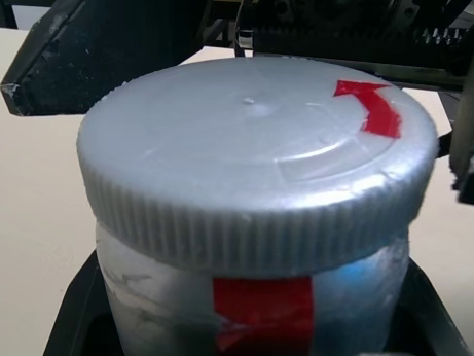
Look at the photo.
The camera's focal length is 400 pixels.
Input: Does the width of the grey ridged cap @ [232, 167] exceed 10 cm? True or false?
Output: False
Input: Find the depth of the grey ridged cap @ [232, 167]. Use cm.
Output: 5.9
